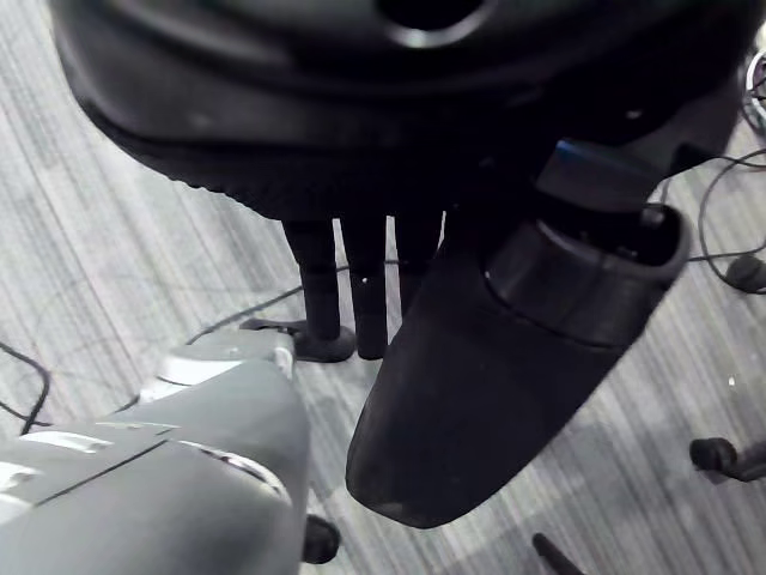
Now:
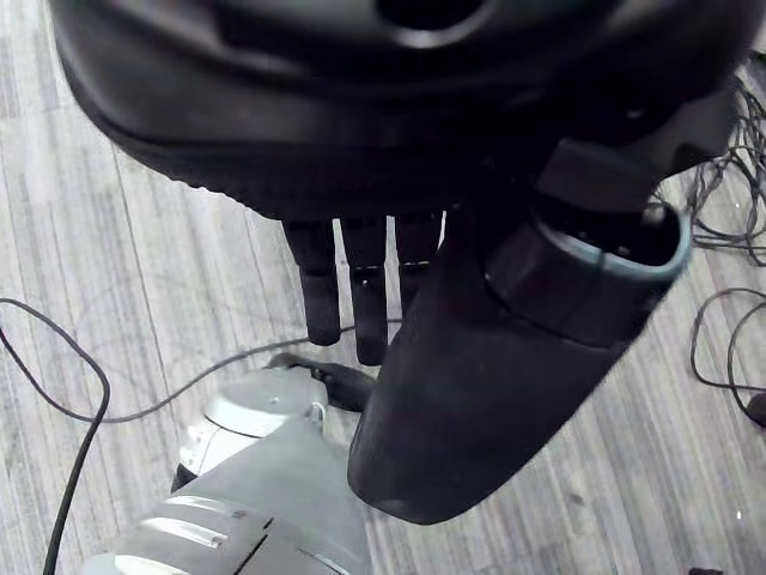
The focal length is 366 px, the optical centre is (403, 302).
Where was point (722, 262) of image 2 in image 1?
hidden
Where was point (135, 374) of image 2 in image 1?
[106, 373]
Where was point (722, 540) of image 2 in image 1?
[718, 409]
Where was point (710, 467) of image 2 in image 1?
[695, 342]
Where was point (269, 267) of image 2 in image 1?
[214, 237]
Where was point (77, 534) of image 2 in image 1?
hidden
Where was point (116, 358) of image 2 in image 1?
[83, 362]
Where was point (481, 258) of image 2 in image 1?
on the gripper
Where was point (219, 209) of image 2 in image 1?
[146, 187]
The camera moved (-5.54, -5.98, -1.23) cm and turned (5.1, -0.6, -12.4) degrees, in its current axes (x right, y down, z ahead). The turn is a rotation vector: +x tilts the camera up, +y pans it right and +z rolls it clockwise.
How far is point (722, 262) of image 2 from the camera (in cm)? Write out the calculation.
Match in image 1: hidden, so can't triangulate
Depth by eye ≈ 78.6 cm
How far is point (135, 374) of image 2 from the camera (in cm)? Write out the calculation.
Match in image 1: (106, 373)
Lens distortion: small
Corrected for the turn = (106, 373) rotated by (-5.1, 0.6, 12.4) degrees = (97, 340)
Parallax in x = 97 - 135 = -38 px
Pixels from centre = 97 - 403 = -306 px
Depth = (focal length * move right - pixels from centre * move ahead) / parallax = (366 * (-5.54) - (-306) * (-1.23)) / (-38) = (-2027.64 - 376.38) / (-38) = -2404.02 / (-38) = 63.3 cm
